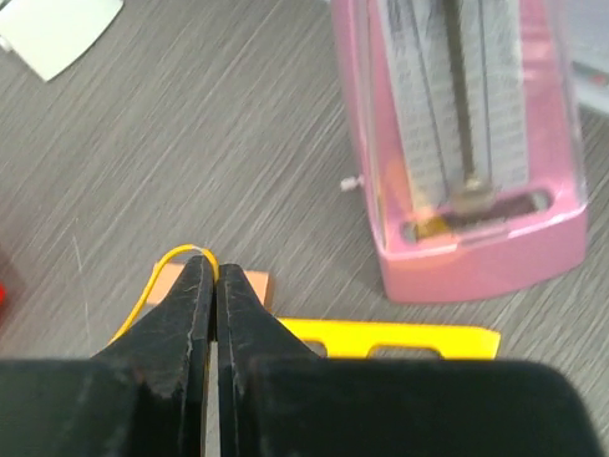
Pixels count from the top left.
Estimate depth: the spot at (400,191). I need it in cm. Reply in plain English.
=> The spot at (400,191) sits about 20.9 cm away.
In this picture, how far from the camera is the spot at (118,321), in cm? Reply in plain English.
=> Roughly 33.3 cm from the viewpoint.
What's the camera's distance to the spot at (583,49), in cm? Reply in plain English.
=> The spot at (583,49) sits about 33.2 cm away.
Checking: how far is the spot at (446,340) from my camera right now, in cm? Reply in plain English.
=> 26.6 cm, roughly.
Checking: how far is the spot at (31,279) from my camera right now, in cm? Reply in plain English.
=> It's about 36.2 cm away.
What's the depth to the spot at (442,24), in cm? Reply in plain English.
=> Approximately 13.8 cm.
